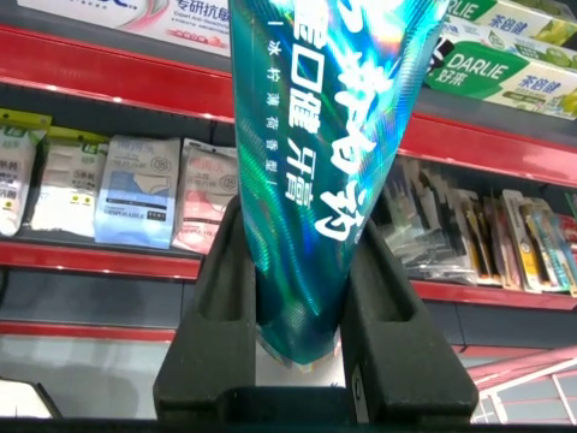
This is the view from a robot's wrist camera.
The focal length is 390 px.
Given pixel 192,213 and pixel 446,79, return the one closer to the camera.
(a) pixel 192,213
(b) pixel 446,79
b
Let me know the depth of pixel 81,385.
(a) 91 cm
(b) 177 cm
a
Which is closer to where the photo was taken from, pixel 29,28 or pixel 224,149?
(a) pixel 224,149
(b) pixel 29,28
b
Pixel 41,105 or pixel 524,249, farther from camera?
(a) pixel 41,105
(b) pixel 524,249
b
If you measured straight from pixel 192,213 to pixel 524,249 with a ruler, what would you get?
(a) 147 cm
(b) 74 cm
b
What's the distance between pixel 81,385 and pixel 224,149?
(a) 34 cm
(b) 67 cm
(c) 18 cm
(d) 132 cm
b
